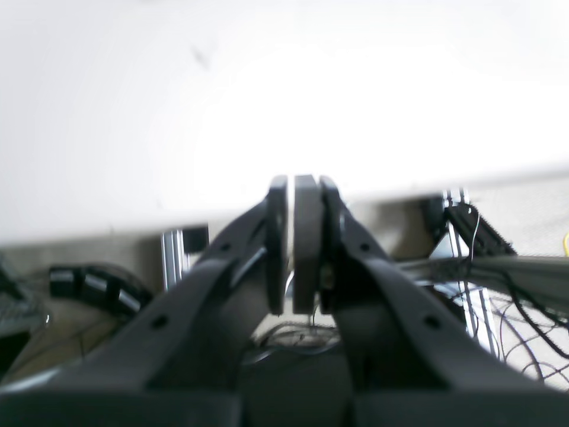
Input: Taking 8 centimeters as the threshold, is pixel (459, 163) beyond it from the camera? (yes/no)
Output: yes
Input: Determine whether pixel (430, 359) is located at a distance greater than 10 centimeters from the camera. (yes/no)
Output: no
Input: Tell me the distance from the viewpoint to pixel (9, 220). Round it.
Output: 23 centimeters
Input: How far is pixel (446, 255) from where the picture was taken? Round it.
Output: 82 centimeters
Input: Estimate the distance between the camera and pixel (360, 59). Round it.
Output: 17 centimeters
Input: I want to know how far pixel (210, 179) is from the camera. Round it.
Output: 19 centimeters
